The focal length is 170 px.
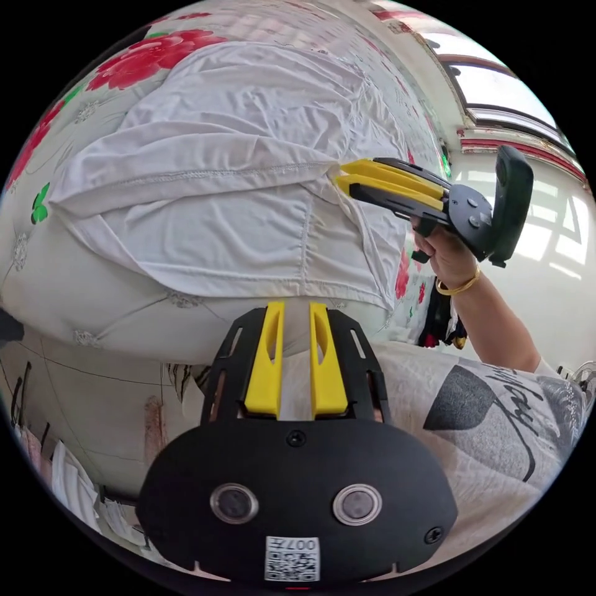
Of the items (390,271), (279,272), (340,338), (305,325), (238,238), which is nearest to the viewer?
(340,338)

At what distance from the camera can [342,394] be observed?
0.06m

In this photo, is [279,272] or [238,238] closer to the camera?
[238,238]

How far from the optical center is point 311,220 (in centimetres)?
15.4

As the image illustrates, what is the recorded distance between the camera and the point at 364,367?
2.97 inches

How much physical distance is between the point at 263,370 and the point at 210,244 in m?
0.09

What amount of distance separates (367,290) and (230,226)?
0.19 meters

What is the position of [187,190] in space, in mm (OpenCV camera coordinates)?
(-76, -76, 88)

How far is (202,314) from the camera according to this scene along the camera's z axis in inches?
4.49

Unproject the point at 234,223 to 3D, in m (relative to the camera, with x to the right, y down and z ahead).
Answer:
(-0.048, -0.058, 0.115)

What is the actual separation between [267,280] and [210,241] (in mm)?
54

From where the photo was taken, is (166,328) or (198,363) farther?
(198,363)

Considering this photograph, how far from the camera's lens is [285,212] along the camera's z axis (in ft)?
0.45

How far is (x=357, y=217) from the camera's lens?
7.41 inches

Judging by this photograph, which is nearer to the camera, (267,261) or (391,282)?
(267,261)

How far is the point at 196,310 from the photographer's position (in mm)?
111

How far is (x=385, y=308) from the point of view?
0.30m

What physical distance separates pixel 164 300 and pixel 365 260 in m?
0.22

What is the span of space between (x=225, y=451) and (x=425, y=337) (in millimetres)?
785

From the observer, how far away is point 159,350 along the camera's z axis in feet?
0.33

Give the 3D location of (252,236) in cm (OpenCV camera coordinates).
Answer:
(-3.7, -5.1, 12.6)

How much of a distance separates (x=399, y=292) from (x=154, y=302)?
1.292 feet

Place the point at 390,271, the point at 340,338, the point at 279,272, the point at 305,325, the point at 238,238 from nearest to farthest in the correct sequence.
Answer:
1. the point at 340,338
2. the point at 238,238
3. the point at 279,272
4. the point at 305,325
5. the point at 390,271
